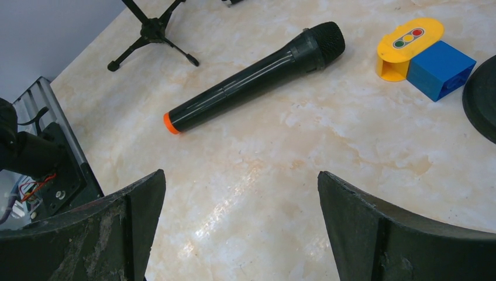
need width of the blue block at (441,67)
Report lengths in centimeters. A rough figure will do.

Roughly 5 cm.

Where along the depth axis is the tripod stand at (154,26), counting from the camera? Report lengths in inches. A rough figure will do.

Approximately 17 in.

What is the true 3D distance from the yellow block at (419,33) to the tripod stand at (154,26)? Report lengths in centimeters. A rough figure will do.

About 38 cm apart.

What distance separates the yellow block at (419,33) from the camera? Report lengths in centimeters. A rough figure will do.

25 cm, roughly.

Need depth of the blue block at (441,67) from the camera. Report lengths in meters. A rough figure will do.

The depth is 0.22 m.

